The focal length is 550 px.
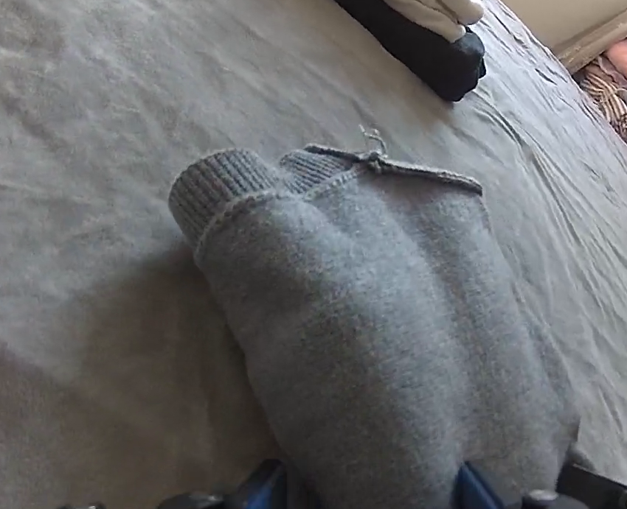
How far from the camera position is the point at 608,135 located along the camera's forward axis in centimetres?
133.4

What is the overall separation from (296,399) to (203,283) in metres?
0.07

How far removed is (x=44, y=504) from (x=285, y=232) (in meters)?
0.10

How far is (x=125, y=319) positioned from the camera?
0.17 m

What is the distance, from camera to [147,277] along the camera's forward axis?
18.1cm

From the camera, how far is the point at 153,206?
20.2 centimetres

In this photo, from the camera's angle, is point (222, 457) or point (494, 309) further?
point (494, 309)

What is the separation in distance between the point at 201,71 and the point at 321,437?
0.678 ft

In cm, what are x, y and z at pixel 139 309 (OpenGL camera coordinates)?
(-5.7, -1.7, -17.2)

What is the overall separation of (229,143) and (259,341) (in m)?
0.13

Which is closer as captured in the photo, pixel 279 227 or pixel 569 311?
pixel 279 227

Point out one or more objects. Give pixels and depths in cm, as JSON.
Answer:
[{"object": "sweater", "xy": [378, 339], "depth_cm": 14.9}]

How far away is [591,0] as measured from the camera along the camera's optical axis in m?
2.15

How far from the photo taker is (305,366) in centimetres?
14.8

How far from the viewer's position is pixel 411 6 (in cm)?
44.9

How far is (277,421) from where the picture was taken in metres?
0.15

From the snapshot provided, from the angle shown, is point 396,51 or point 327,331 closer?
point 327,331

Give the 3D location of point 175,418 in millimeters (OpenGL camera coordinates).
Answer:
(-43, -49, -159)
